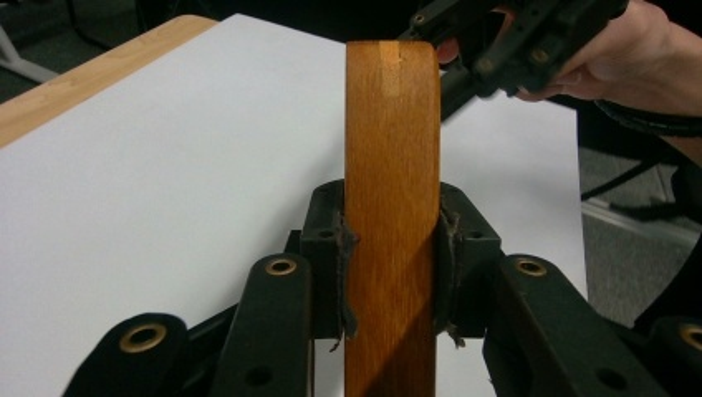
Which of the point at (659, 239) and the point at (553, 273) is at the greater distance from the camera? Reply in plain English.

The point at (659, 239) sits farther back.

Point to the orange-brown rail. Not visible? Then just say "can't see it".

(393, 124)

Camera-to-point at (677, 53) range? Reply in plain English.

Roughly 21.4 cm from the viewpoint.

